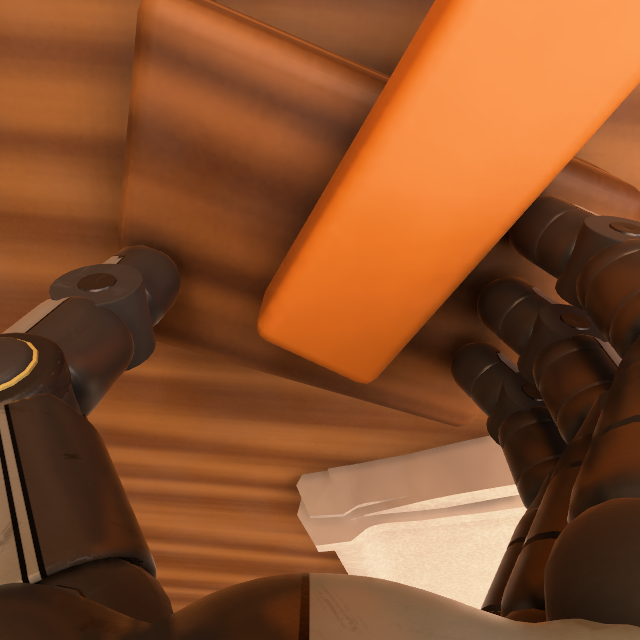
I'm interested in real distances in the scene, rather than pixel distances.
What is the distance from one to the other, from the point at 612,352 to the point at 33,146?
237 millimetres

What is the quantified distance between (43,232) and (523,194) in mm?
217

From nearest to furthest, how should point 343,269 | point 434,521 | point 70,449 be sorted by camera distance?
point 70,449, point 343,269, point 434,521

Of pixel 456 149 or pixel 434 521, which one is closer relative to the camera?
pixel 456 149

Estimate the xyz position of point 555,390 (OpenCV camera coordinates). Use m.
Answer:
(0.065, 0.019, 0.117)

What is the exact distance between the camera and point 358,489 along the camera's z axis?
0.962 ft

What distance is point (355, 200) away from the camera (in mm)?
118

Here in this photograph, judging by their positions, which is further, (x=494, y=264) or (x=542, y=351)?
(x=494, y=264)

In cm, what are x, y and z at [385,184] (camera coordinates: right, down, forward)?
(1.8, -3.7, 11.5)

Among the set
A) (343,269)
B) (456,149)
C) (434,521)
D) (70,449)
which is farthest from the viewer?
(434,521)

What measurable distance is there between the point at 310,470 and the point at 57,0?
0.29 meters

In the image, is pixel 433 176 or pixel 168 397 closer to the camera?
pixel 433 176

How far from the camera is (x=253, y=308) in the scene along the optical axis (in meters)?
0.17

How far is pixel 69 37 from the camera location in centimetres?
16.5

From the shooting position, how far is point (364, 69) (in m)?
0.14

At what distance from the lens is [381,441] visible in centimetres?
29.5

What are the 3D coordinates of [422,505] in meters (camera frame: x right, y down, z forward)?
(0.066, 0.119, 0.272)

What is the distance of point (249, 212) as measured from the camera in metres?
0.15

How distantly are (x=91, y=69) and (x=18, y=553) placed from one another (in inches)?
7.12

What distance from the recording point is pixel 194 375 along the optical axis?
0.871 ft

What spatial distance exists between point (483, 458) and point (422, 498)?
0.157ft

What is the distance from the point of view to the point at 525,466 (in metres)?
0.13

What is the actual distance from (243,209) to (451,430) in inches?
8.33
